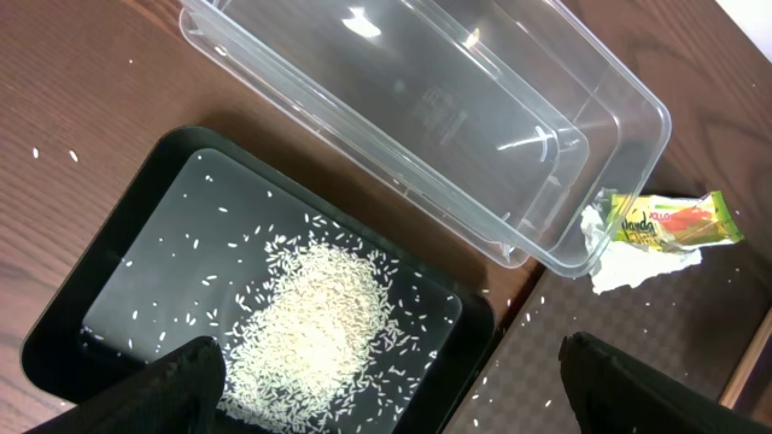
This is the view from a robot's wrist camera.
The horizontal offset in the image from the tool tip to the black tray at 140,271 is 175 millimeters to the left.
The picture puts the black tray at 140,271 at a depth of 274 millimeters.
